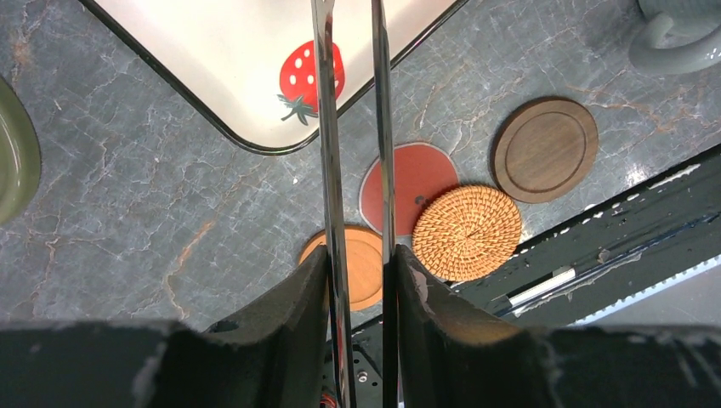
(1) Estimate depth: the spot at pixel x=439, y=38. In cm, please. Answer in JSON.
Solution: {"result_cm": 26.4}
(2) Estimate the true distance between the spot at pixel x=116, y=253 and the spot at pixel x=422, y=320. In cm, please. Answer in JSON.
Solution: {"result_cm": 32.8}
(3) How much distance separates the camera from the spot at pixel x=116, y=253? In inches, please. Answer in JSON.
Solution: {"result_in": 12.3}
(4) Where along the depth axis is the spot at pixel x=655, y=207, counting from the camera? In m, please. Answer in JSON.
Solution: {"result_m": 0.340}
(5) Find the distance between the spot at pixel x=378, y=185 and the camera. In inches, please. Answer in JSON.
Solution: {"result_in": 12.1}
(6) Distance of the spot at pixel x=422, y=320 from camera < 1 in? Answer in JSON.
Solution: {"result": false}
